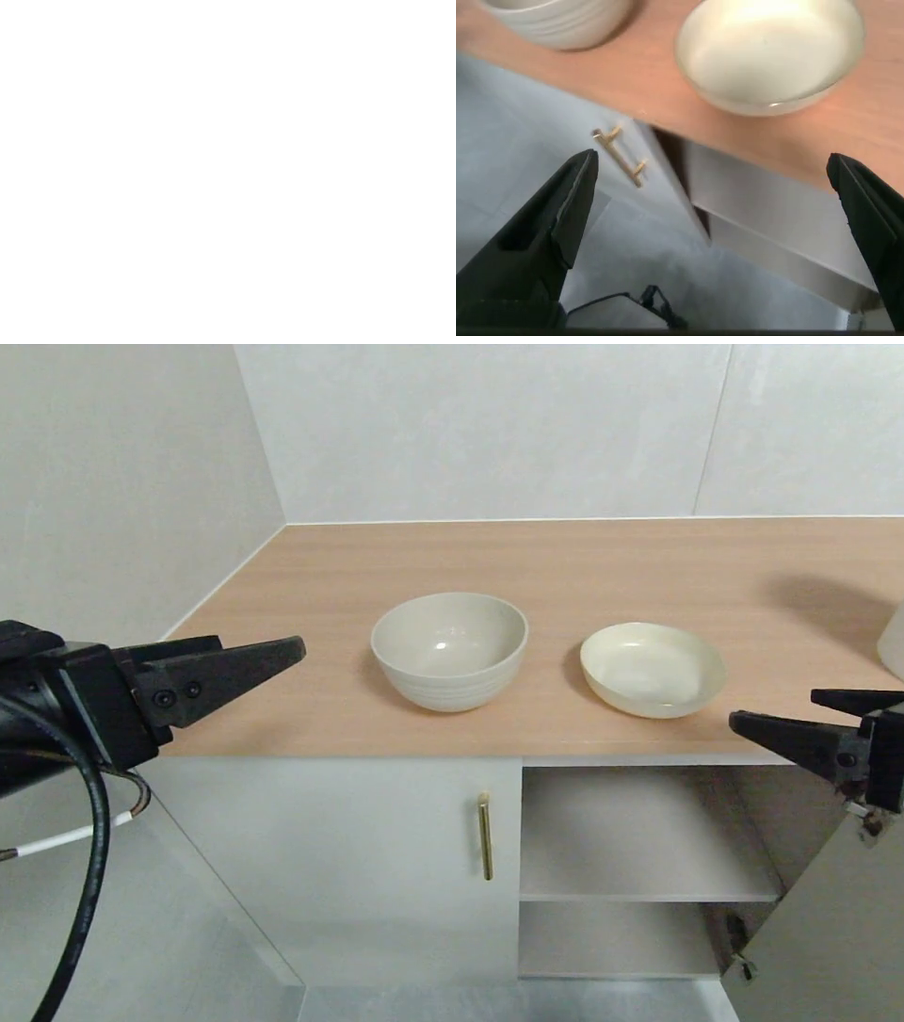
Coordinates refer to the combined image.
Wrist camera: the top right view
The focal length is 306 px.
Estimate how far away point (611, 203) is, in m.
1.08
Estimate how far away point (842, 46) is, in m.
0.23
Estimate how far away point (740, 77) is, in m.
0.25
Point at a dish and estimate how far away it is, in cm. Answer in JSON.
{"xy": [768, 46], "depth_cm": 26.2}
